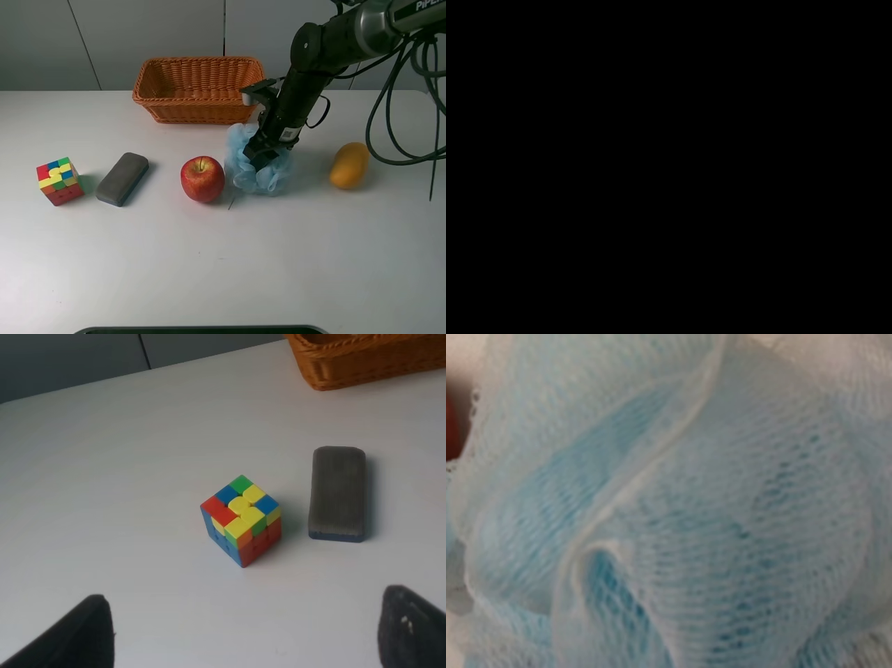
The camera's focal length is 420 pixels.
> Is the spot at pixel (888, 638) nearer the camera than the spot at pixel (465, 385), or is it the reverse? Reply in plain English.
Going with the spot at pixel (888, 638).
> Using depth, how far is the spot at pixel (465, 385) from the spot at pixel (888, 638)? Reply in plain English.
Somewhere around 0.151 m.
